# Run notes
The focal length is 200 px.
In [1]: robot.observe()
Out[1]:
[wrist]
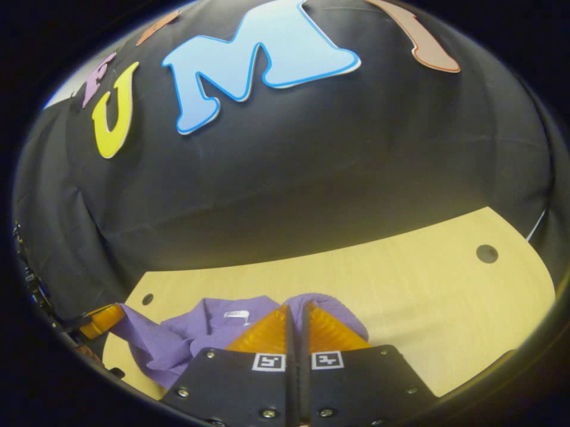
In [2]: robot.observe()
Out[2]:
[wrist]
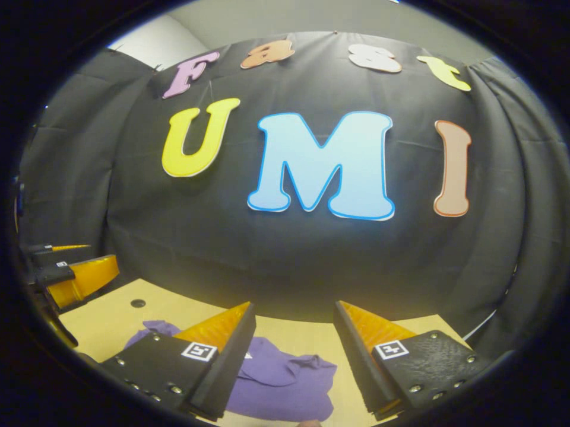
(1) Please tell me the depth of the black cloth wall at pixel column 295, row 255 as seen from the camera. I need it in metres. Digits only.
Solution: 0.459
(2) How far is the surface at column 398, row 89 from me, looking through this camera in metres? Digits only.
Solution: 0.371
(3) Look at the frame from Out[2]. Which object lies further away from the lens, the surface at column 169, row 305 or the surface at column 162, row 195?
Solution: surface at column 162, row 195
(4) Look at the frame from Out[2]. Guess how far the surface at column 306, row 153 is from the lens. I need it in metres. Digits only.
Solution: 0.446
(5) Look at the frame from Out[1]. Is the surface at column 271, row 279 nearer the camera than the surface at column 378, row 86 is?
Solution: no
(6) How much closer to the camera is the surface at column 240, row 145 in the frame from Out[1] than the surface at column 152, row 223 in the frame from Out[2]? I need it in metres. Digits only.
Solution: 0.260
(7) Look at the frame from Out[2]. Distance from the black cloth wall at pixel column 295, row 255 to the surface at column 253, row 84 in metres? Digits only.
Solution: 0.633
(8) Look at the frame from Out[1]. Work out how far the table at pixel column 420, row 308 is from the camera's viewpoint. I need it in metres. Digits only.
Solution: 0.195
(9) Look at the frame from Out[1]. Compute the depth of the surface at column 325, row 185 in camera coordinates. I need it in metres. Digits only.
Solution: 0.323
